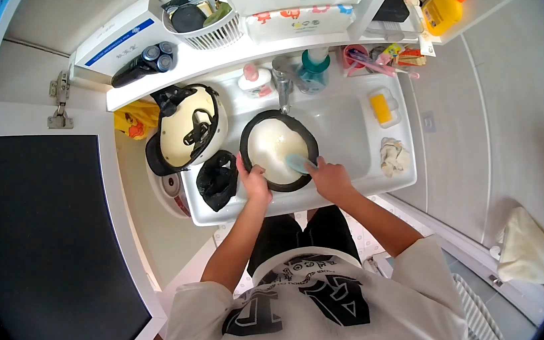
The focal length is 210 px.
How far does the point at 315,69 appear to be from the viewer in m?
0.437

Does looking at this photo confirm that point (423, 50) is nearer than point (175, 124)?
Yes

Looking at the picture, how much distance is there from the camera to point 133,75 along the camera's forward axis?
0.289 m

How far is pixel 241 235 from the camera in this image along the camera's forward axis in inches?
17.98

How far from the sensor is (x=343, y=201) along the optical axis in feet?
1.512

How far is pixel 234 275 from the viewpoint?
1.388ft

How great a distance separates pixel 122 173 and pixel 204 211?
400 mm

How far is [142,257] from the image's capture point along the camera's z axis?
0.706m

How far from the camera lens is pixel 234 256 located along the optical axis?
433 millimetres

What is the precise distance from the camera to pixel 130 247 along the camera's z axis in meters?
0.349

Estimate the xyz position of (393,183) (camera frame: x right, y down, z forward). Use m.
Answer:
(0.427, 0.055, 0.639)

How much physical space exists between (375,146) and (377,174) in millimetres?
99

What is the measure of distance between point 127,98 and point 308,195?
51.5 centimetres

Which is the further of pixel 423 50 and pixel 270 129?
pixel 270 129

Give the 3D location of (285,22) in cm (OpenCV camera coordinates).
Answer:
(1.9, -20.1, 23.0)

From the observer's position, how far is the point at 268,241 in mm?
737

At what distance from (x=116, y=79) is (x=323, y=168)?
1.703ft

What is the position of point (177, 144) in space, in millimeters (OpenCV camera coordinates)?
(-313, -81, 626)

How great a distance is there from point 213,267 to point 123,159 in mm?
608

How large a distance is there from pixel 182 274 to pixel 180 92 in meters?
0.855
